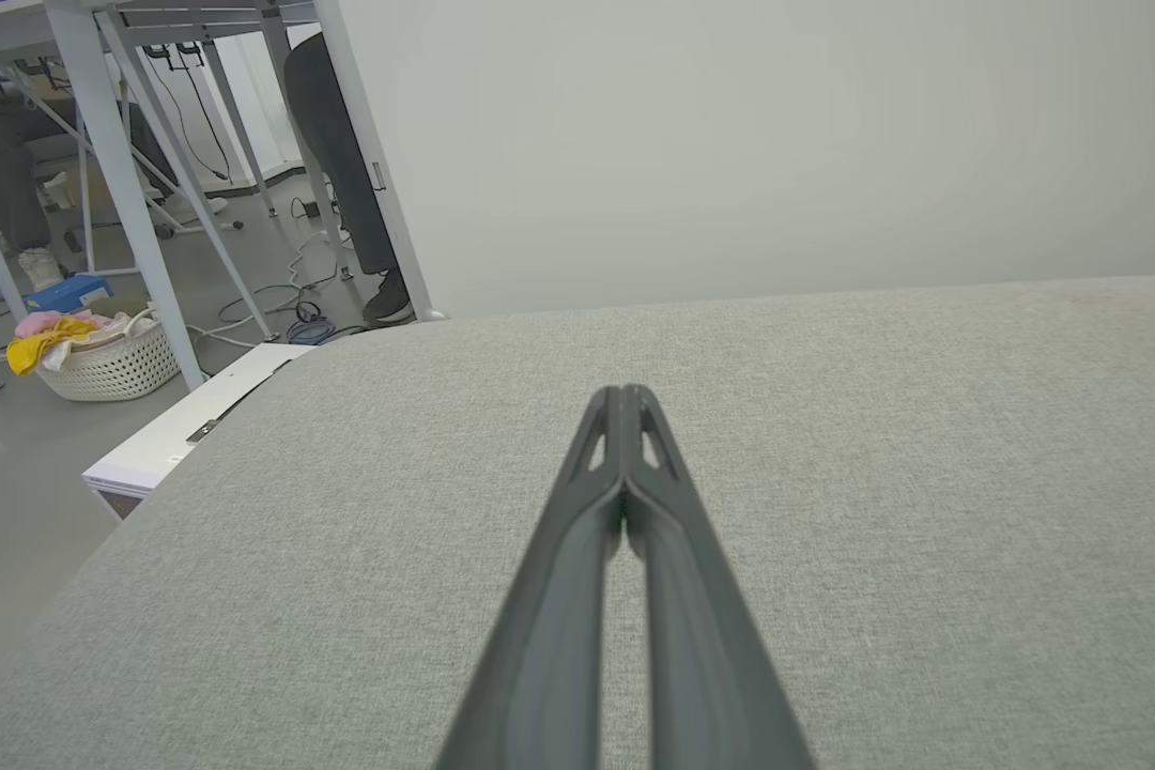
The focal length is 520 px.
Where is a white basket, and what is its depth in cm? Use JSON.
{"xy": [114, 372], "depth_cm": 109.4}
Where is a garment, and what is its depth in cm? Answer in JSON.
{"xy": [29, 349], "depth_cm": 102.2}
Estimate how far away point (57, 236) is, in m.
2.017
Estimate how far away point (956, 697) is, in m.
0.188
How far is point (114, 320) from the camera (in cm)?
117.4
